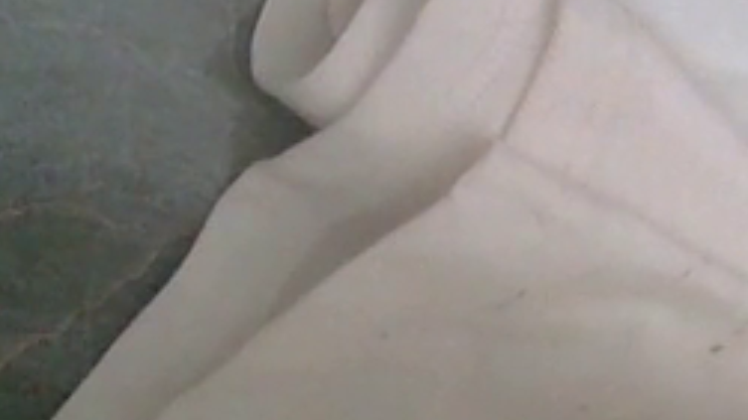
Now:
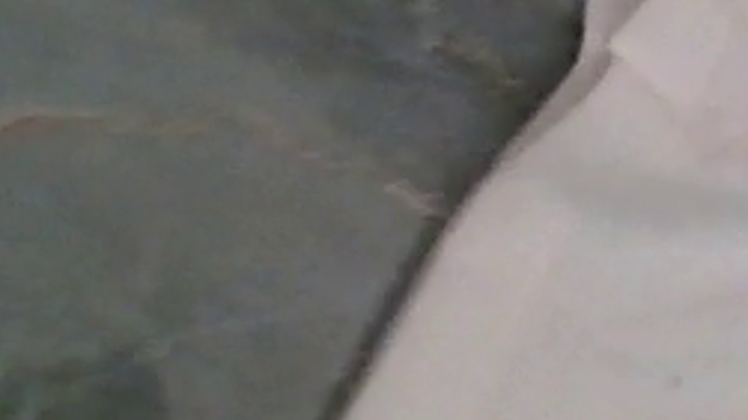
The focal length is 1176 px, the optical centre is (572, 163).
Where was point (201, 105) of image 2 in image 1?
out of view
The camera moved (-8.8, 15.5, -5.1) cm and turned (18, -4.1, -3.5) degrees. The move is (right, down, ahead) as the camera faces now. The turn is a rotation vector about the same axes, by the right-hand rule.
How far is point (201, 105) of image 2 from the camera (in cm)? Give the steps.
Same point in image 1: out of view, so can't triangulate
Estimated depth ~ 17.2 cm
